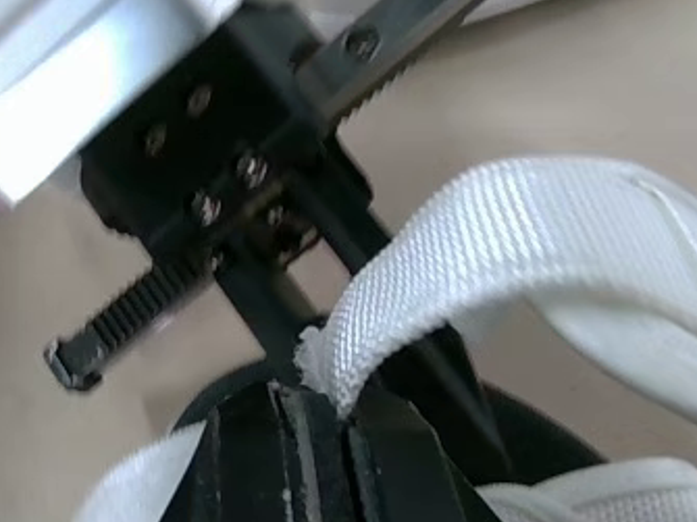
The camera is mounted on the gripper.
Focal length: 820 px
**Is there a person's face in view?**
No, there is no face in the photo.

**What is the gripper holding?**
The end of a white woven strap.

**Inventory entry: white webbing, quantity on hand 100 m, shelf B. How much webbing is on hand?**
100 m

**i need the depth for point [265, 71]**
13 cm.

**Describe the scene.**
A black mechanical gripper is seen up close over a plain beige surface. White woven fabric strap curves through the lower right, with more white material at the bottom left. A shiny silver-white object is partly visible at the top left.

